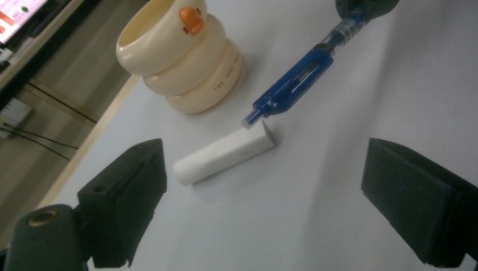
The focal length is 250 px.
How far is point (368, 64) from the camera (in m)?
0.193
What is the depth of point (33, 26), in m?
1.413
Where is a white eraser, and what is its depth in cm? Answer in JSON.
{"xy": [246, 143], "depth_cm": 19.3}
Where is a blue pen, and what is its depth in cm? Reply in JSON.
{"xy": [285, 92], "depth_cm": 12.8}
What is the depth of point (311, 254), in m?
0.146
